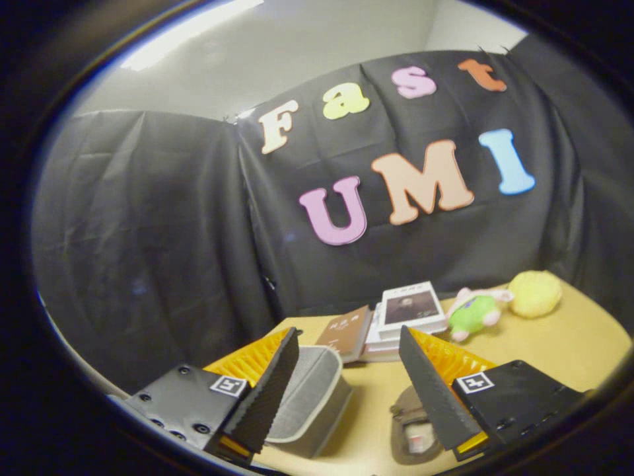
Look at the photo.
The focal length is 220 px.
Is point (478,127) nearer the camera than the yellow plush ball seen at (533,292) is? No.
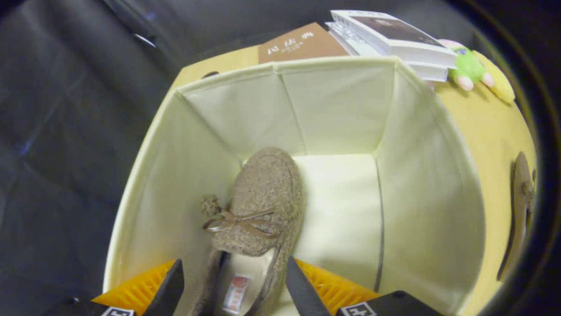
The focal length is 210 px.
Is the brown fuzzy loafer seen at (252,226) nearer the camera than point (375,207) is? Yes.
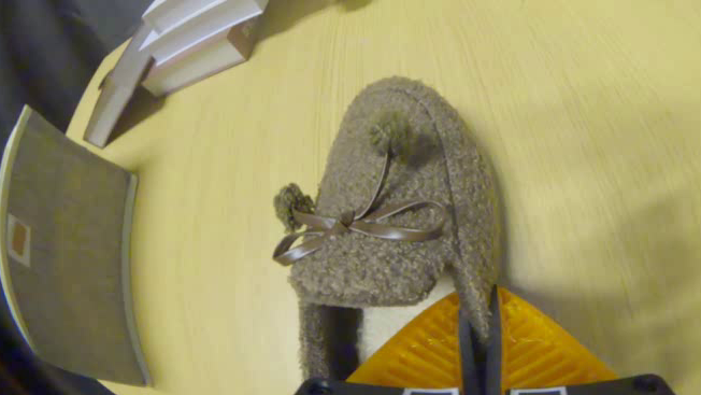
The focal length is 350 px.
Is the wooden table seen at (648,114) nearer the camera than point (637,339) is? No.
